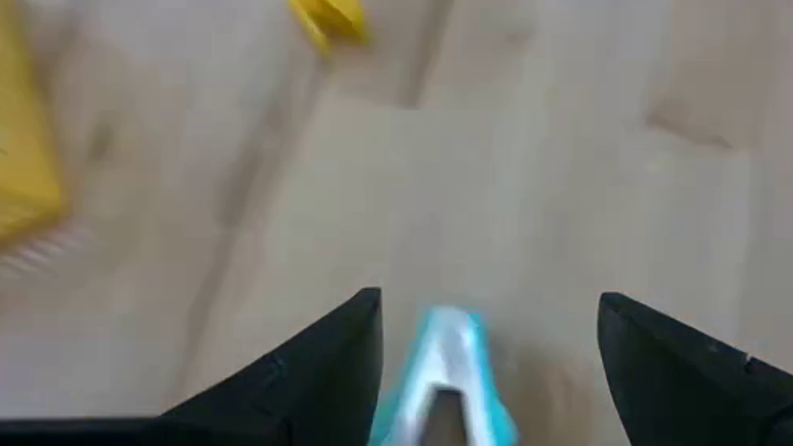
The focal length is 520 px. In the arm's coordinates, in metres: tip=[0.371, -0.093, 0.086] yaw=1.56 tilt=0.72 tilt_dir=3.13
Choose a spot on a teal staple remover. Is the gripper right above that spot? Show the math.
Teal staple remover: pixel (446, 352)
Spot straight below the gripper: (475, 359)
Error right in the image ≈ -0.010 m
Error up in the image ≈ 0.003 m
Image right, in the arm's axes = (cos(yaw), sin(yaw)) = (cos(1.56), sin(1.56)) = (0.011, 1.000)
Image up, in the arm's axes = (-sin(yaw), cos(yaw)) = (-1.000, 0.011)
Move = error right × image right + error up × image up = -0.010 × (0.011, 1.000) + 0.003 × (-1.000, 0.011) = (-0.003, -0.010) m
Goal = tip + move = (0.371, -0.093) + (-0.003, -0.010) = (0.368, -0.103) m
Length of the move = √((-0.003)² + (-0.010)²) = 0.010 m
Lined up (within 0.02 m)? 0.010 < 0.02, so yes
